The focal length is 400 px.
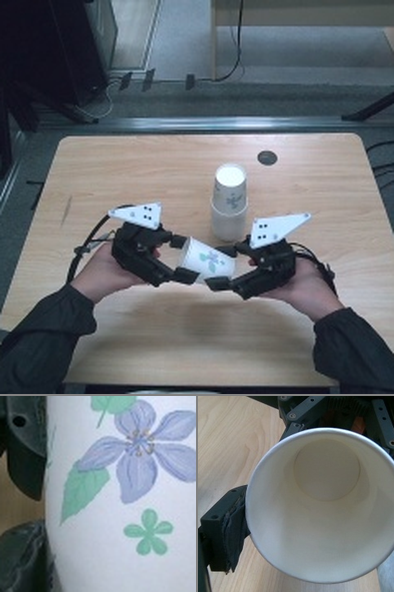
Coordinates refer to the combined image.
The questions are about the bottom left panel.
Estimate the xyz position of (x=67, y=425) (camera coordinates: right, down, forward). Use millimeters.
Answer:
(-7, -15, 93)

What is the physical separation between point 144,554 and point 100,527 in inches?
0.42

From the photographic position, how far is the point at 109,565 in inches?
2.87

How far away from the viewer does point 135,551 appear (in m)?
0.072

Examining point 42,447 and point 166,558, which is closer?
point 166,558

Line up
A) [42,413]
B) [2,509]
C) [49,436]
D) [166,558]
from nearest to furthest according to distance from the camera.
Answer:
[166,558]
[49,436]
[42,413]
[2,509]

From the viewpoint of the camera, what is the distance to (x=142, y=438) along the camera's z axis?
0.081 metres

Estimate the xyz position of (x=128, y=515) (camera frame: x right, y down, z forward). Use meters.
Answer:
(0.006, 0.004, 0.075)

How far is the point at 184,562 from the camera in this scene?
69 mm

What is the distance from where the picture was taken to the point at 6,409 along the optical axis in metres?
0.117

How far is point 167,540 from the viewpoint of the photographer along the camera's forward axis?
0.071m

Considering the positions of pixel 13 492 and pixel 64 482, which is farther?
pixel 13 492

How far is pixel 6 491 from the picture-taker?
1.333ft

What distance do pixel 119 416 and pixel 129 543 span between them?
28 millimetres

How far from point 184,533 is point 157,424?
24 millimetres

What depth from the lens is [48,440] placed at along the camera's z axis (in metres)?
0.103
